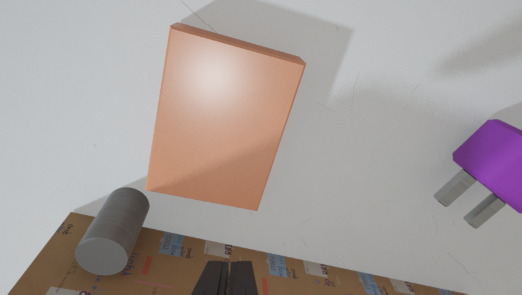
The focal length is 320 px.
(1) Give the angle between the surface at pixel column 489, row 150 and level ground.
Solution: About 89 degrees
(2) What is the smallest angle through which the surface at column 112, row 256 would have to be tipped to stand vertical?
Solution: About 90 degrees
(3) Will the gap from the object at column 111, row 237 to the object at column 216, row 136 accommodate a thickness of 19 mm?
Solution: Nope
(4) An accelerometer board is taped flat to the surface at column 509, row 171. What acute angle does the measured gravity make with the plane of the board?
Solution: About 88 degrees
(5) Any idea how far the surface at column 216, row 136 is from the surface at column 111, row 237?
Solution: About 52 mm
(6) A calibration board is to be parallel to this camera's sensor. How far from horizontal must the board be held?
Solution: About 26 degrees
